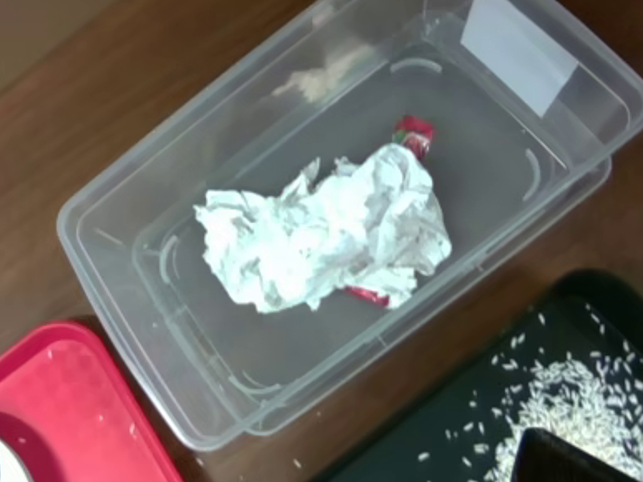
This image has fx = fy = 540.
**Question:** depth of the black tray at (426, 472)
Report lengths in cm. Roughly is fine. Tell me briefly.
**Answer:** The range from the camera to the black tray at (426, 472) is 37 centimeters.

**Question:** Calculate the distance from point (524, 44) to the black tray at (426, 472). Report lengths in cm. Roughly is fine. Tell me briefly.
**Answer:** The direct distance between point (524, 44) and the black tray at (426, 472) works out to 29 centimeters.

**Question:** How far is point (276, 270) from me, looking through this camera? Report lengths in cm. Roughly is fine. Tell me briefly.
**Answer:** From the viewpoint of this photo, point (276, 270) is 38 centimeters away.

